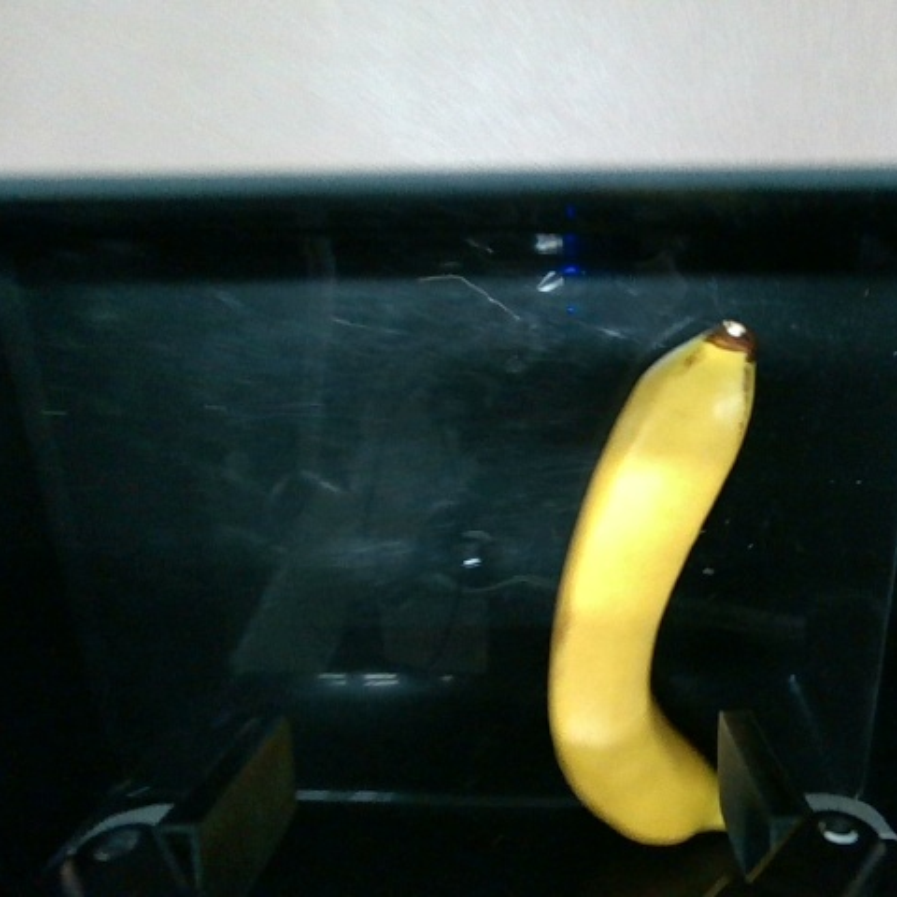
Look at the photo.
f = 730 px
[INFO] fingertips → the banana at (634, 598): 7.0 cm.
